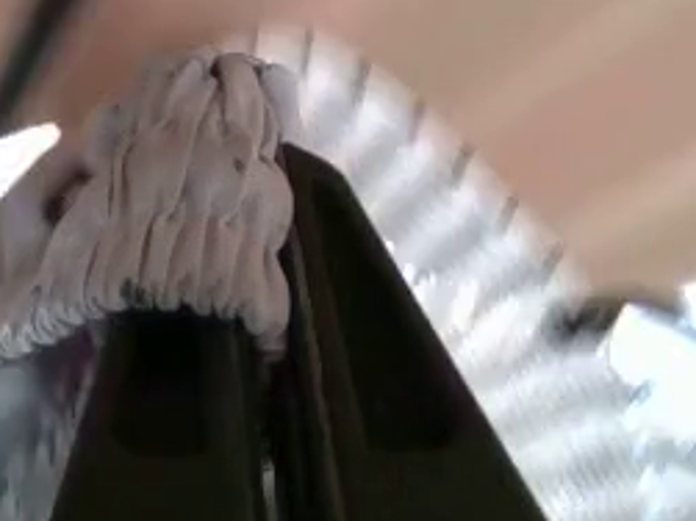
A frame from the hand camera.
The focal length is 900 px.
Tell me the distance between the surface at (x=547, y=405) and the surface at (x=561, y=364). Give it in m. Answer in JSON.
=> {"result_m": 0.027}
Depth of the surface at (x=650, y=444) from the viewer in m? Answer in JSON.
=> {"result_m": 0.493}
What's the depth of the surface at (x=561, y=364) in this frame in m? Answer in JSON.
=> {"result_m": 0.516}
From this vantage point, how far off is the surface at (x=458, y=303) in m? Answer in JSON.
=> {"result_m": 0.549}
